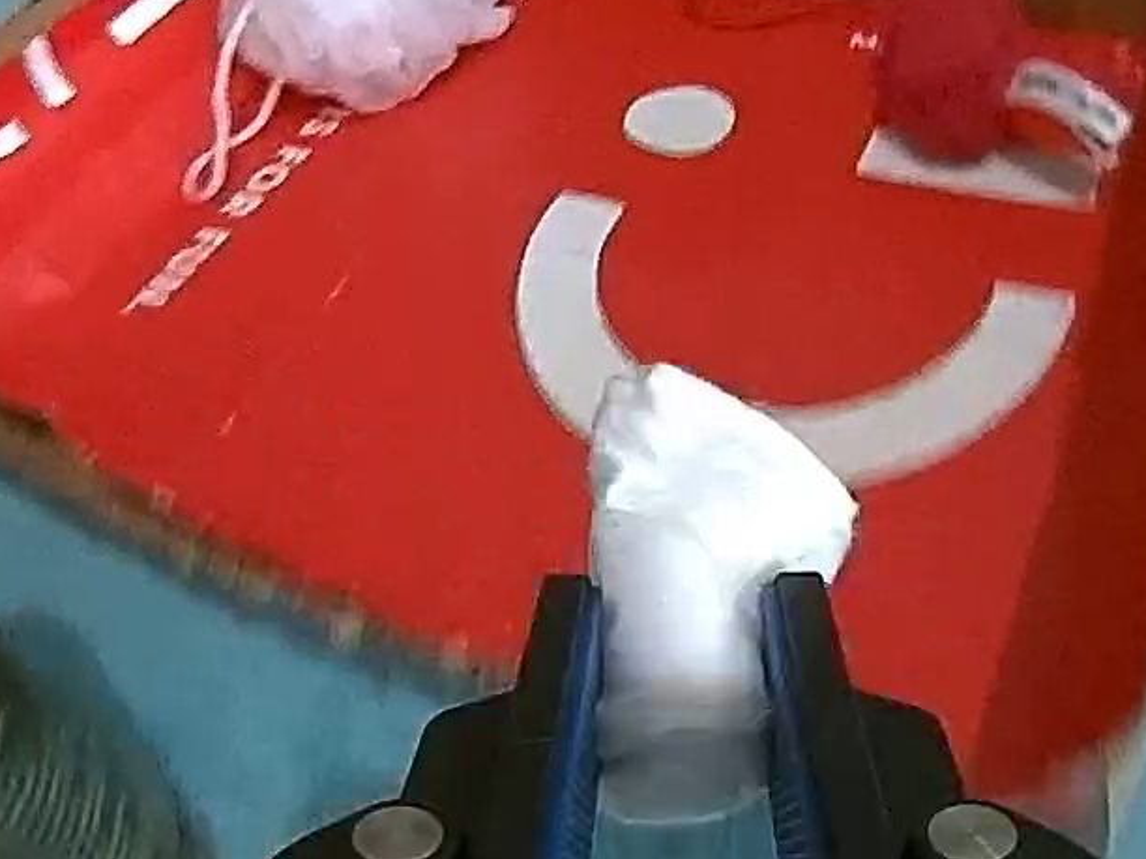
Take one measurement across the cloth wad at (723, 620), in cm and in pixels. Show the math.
Actual span: about 4.7 cm
Edges: (723, 392), (723, 815)
Span in pixels = 815 - 392 = 423 px
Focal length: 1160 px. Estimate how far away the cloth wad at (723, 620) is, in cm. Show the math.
Distance = focal length * actual span / span in pixels = 1160 * 4.7 / 423 = 12.9 cm
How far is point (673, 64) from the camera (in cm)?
35.2
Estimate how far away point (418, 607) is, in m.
0.222
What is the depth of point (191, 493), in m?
0.248
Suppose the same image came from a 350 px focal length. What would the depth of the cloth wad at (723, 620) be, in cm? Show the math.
Distance = focal length * actual span / span in pixels = 350 * 4.7 / 423 = 3.9 cm
